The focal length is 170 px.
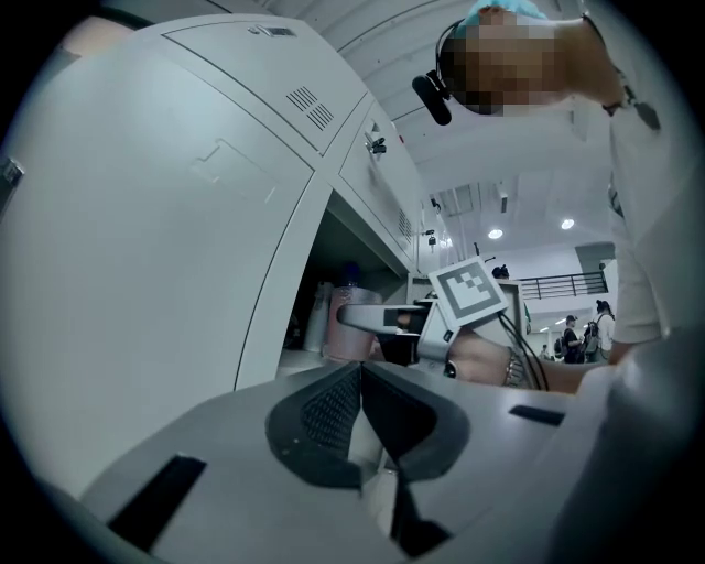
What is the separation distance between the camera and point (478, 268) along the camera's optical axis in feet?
0.493

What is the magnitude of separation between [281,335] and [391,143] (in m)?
0.505

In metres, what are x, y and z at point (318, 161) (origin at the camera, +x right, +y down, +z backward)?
(-0.040, -0.138, -0.165)

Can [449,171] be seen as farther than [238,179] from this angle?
Yes

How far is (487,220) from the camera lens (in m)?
4.287

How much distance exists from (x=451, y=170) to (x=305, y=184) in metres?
1.705

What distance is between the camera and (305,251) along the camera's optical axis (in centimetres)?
14.6

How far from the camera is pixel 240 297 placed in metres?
0.100

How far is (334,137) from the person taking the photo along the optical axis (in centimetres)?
19.0

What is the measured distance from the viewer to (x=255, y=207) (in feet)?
0.361

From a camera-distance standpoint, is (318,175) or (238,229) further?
(318,175)

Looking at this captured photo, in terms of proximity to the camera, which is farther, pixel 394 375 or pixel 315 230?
pixel 315 230

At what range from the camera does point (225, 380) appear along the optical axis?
0.275 ft

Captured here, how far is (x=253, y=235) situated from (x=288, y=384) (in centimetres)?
10.2

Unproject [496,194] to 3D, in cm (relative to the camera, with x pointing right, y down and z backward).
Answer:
(390.9, -239.4, -343.0)

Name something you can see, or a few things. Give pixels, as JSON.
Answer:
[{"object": "cup", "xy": [350, 329]}]

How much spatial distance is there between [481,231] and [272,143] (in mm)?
6628

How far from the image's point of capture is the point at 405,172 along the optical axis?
42.3 cm
